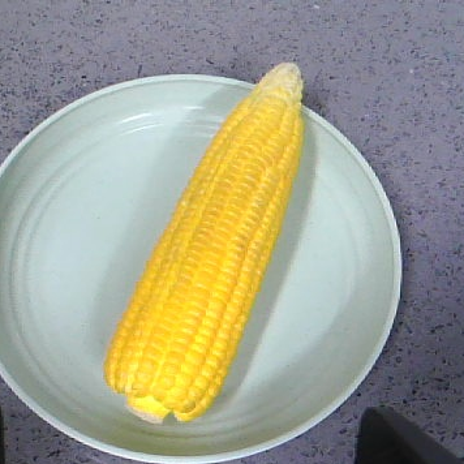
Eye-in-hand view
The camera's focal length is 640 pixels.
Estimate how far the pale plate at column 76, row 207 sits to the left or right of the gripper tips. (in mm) Around 52 millimeters left.
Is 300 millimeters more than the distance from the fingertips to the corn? Yep.
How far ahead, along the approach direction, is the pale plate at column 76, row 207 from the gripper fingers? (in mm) Still 216 millimeters.
